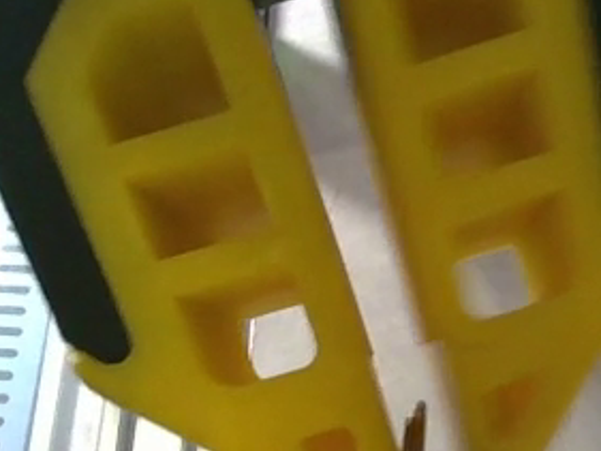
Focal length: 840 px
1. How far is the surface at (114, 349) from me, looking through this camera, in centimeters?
about 7.5 cm
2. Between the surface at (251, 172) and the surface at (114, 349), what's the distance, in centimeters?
about 2.0 cm
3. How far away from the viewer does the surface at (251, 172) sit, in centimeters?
about 7.4 cm
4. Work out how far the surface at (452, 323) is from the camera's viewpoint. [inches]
about 3.0 in
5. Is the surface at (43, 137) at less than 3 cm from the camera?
no
